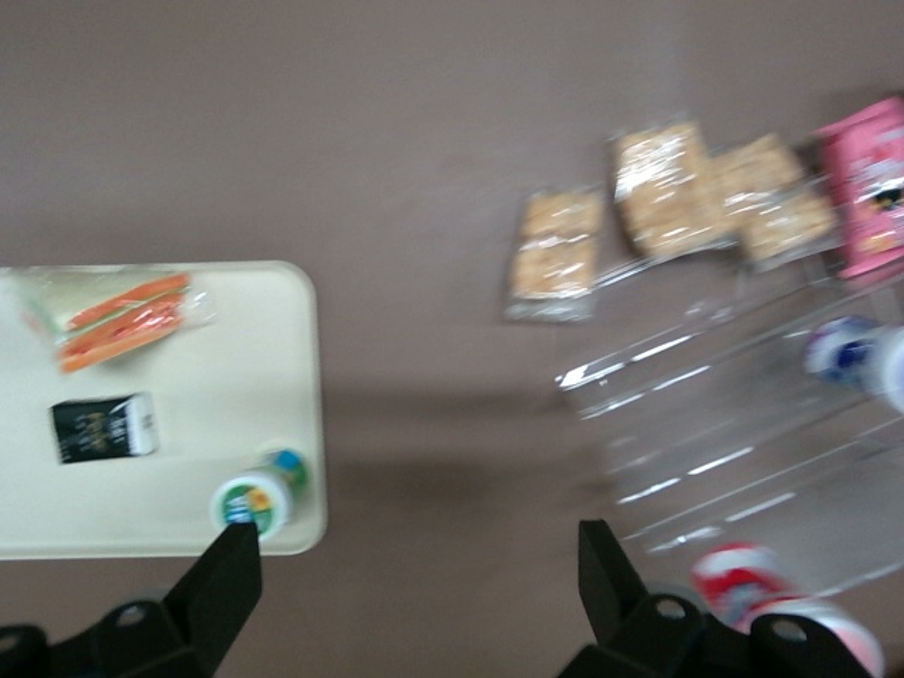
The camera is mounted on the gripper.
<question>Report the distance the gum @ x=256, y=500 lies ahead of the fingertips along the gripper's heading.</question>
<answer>Around 25.7 cm to go.</answer>
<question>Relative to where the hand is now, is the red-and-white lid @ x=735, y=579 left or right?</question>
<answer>Pretty sure it's right.</answer>
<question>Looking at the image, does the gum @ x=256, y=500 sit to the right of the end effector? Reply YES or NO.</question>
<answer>NO</answer>
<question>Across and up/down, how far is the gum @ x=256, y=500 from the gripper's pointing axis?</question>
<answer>It's 15.0 cm to the left and 10.7 cm down.</answer>
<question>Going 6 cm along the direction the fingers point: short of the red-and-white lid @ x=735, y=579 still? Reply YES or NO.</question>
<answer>YES</answer>
